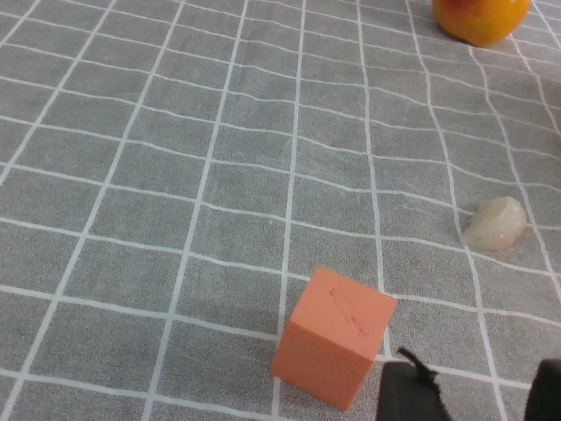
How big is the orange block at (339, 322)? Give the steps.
Actual span: about 4.6 cm
Edges: (307, 392), (358, 282)
Apparent span = sqrt((358 - 307)^2 + (392 - 282)^2) = 121 px
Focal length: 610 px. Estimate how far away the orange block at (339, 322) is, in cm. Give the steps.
Depth = focal length * actual span / apparent span = 610 * 4.6 / 121 = 23.2 cm
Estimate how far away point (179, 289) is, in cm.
27.0
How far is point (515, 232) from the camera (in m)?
0.333
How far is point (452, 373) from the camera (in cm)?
26.6
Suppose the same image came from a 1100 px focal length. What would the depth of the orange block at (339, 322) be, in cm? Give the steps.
Depth = focal length * actual span / apparent span = 1100 * 4.6 / 121 = 41.8 cm
